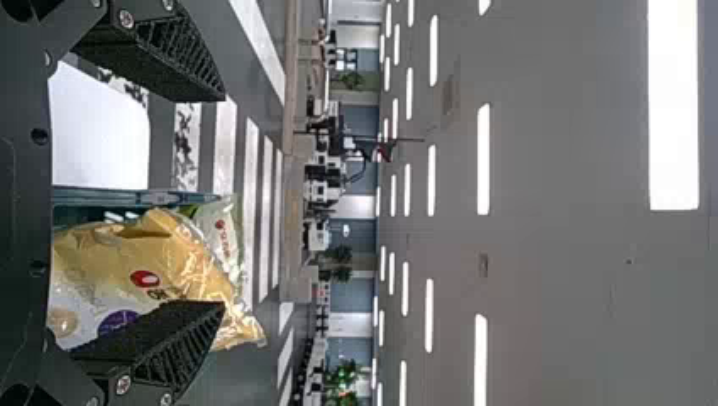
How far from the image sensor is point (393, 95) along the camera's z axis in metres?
11.364

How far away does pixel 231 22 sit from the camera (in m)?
3.345

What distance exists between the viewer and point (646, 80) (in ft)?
6.598

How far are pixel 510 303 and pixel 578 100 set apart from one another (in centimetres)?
194.1

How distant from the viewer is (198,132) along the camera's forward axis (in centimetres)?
268.8

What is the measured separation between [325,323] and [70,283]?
14.983 m

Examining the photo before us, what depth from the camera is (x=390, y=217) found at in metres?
11.476

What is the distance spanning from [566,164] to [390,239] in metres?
8.801

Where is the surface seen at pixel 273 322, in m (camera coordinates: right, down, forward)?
(-1.398, 1.979, 5.982)

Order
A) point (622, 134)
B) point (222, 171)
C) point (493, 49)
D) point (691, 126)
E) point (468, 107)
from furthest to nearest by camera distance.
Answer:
point (468, 107) > point (493, 49) > point (222, 171) > point (622, 134) > point (691, 126)

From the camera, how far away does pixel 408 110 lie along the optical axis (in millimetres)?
8894

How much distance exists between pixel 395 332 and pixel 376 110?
8.614m

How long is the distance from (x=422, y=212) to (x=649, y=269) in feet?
18.002

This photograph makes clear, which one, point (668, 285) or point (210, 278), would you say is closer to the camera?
point (210, 278)

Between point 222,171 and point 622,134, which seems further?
point 222,171

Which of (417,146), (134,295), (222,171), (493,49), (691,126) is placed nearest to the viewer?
(134,295)

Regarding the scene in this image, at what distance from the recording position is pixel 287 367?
7.640 meters

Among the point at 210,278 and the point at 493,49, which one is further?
the point at 493,49

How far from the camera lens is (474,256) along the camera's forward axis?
176.76 inches

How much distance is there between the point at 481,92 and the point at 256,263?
350.1cm

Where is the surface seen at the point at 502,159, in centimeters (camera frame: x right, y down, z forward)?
(149.0, -43.3, 382.3)

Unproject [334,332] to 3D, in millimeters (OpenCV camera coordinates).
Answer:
(-997, 5299, 14790)

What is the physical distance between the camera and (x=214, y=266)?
0.260m
